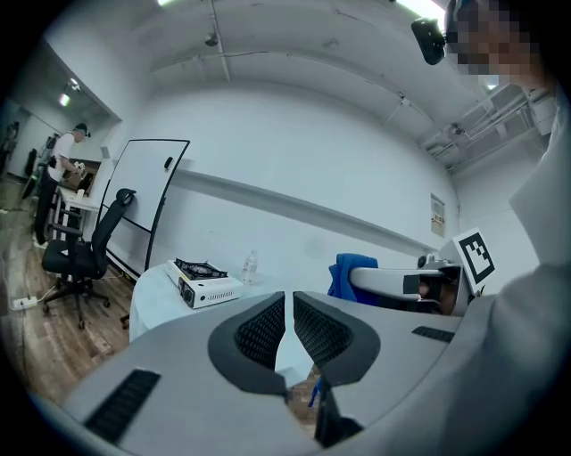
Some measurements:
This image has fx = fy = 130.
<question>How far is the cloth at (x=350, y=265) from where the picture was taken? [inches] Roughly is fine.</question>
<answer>Depth: 6 inches.</answer>
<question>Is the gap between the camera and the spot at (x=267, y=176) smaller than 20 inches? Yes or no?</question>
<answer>No</answer>
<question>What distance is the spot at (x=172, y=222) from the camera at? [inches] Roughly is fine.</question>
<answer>About 46 inches.</answer>
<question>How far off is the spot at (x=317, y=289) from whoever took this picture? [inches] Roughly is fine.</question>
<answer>47 inches or so.</answer>
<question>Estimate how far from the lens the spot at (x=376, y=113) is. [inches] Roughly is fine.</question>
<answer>Maybe 52 inches.</answer>
